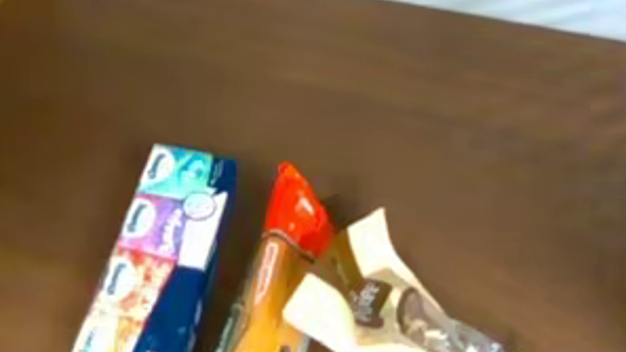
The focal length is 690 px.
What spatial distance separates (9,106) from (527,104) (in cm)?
51.2

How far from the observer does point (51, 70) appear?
706 mm

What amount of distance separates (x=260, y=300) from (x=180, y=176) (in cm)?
13.6

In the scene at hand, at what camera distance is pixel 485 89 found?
0.70 meters

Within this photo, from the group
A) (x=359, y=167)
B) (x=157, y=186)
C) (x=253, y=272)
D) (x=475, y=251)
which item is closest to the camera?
(x=253, y=272)

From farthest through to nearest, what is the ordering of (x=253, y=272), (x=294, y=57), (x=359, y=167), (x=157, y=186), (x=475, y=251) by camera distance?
1. (x=294, y=57)
2. (x=359, y=167)
3. (x=475, y=251)
4. (x=157, y=186)
5. (x=253, y=272)

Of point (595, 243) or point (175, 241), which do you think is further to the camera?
point (595, 243)

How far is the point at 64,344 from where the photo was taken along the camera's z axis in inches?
20.46

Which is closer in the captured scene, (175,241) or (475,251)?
(175,241)

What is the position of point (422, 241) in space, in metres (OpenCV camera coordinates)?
(0.088, 0.054, 0.593)

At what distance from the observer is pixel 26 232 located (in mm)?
579

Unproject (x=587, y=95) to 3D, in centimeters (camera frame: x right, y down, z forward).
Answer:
(25.1, -7.5, 69.8)

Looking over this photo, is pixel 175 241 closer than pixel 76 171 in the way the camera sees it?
Yes

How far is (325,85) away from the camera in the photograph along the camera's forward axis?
2.299ft

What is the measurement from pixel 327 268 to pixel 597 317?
0.710ft

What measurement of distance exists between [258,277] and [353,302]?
7.0 centimetres

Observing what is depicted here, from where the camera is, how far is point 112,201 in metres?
0.60

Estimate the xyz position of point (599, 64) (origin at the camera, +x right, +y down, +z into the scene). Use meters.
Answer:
(0.272, -0.108, 0.723)

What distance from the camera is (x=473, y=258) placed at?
0.58 metres

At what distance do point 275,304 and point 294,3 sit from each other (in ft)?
1.33

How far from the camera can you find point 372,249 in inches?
21.49

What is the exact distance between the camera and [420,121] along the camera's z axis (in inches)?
26.52

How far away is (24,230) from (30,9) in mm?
318
